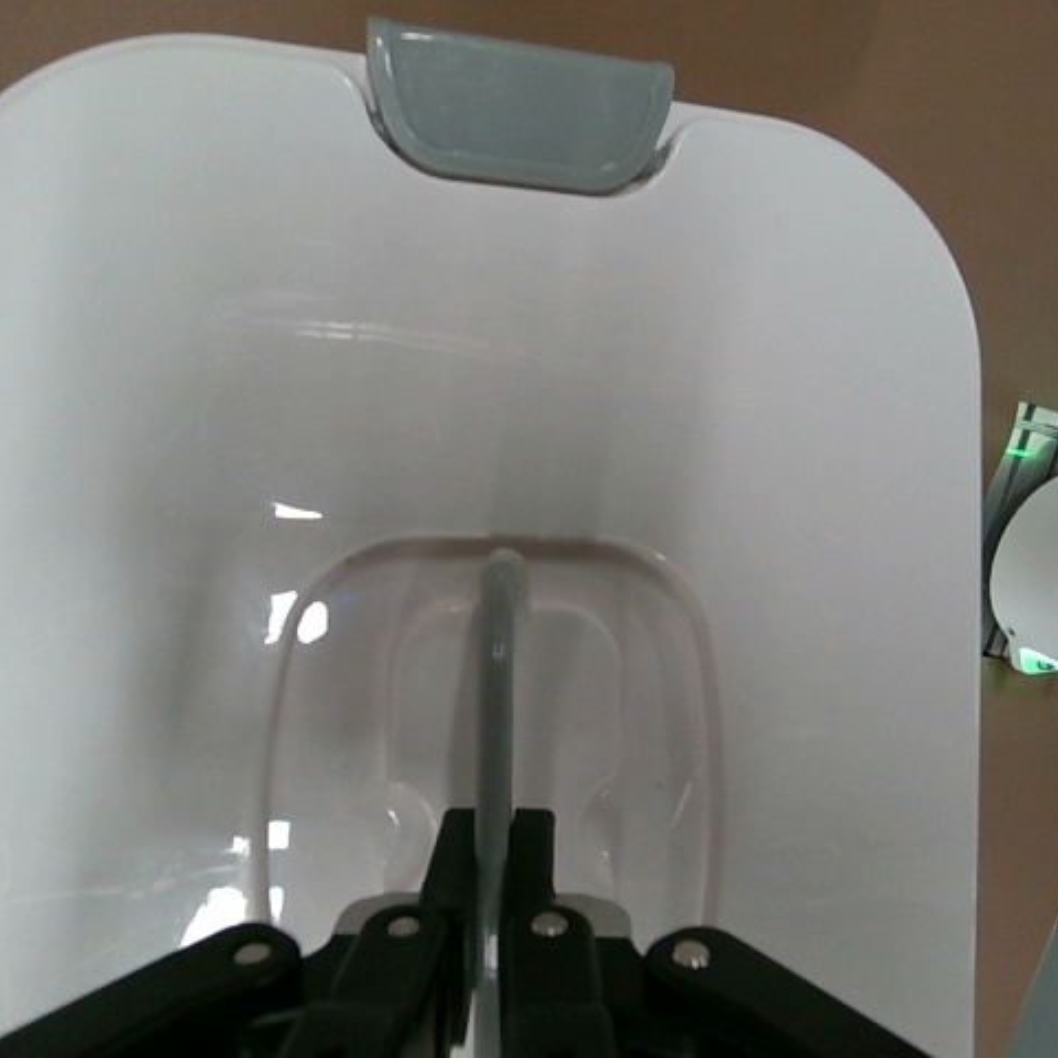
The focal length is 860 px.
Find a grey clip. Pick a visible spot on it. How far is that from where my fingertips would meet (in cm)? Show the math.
Where the fingertips would meet: pixel (495, 861), depth: about 16.4 cm
Grey clip: pixel (477, 109), depth: about 16.3 cm
Ahead = object depth - fingertip depth = 16.3 - 16.4 = -0.1 cm
Right of the fingertips: about -0.3 cm
Down from the fingertips: about -14.5 cm
Straight-line distance = sqrt(ahead^2 + right^2 + down^2) = sqrt((-0.1)^2 + (-0.3)^2 + (-14.5)^2) = 14.5 cm
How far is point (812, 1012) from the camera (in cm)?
9.7
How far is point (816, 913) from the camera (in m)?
0.194
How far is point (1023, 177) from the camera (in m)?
0.562
